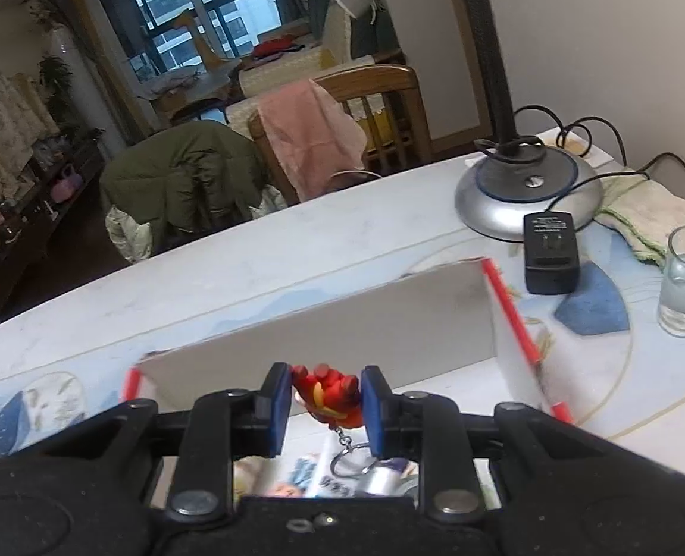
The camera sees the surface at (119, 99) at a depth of four hundred twenty-six centimetres.
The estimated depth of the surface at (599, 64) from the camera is fifty-three centimetres.
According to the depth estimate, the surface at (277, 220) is sixty-four centimetres from the camera.
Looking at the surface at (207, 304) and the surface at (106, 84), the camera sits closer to the surface at (207, 304).
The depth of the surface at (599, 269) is thirty-eight centimetres.
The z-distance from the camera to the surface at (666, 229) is thirty-seven centimetres.
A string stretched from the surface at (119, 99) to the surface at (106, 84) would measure twenty-four centimetres.
